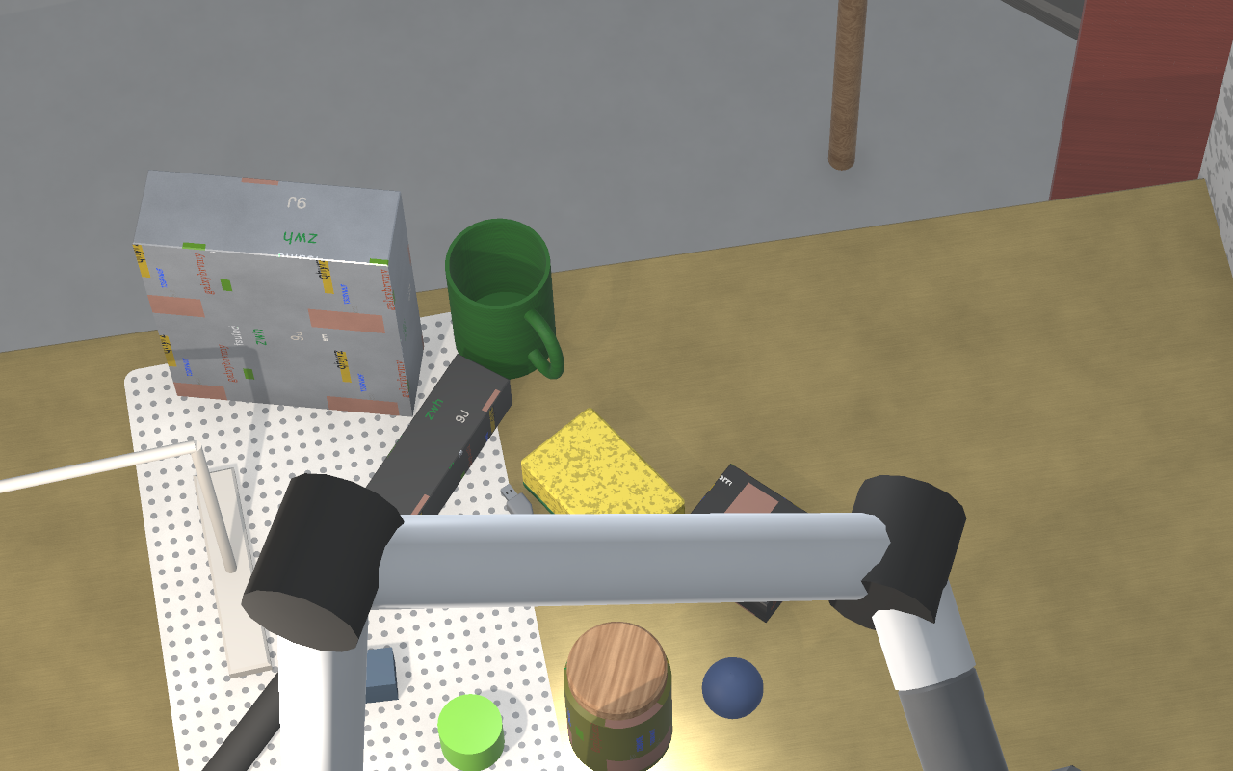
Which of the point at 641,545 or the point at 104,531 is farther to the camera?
the point at 104,531

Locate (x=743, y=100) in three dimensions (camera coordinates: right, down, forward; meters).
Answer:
(0.133, -0.299, 3.441)

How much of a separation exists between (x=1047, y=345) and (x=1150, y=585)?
0.671ft

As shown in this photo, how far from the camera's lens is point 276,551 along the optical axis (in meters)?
1.595

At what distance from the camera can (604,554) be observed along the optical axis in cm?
167.6

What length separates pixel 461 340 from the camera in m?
2.390

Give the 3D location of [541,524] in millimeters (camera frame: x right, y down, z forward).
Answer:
(-38, 71, 1668)

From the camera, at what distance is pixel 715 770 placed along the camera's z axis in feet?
7.431

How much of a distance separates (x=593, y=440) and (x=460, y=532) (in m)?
0.711

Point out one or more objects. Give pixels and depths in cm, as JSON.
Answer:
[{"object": "sponge", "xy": [595, 473], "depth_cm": 233.4}, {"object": "mug", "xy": [503, 279], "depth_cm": 242.7}]

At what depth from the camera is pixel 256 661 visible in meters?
2.297

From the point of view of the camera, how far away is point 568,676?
85.76 inches

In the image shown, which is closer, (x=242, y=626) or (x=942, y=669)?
(x=942, y=669)

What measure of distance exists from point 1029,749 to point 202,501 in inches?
24.18

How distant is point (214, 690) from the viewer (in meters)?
2.300

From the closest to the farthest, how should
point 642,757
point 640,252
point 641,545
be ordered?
point 641,545 < point 642,757 < point 640,252

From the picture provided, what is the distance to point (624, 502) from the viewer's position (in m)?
2.323

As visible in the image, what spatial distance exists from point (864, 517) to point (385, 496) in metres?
0.625
